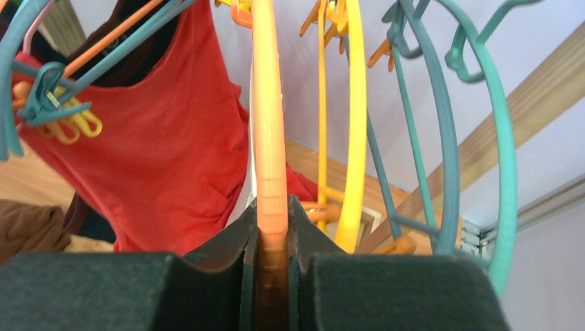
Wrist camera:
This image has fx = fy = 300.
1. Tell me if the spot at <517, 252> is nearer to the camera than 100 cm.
yes
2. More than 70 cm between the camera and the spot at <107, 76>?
no
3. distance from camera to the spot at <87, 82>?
Around 28.7 cm.
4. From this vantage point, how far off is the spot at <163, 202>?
Approximately 50.1 cm.
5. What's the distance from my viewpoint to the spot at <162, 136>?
About 46.2 cm.
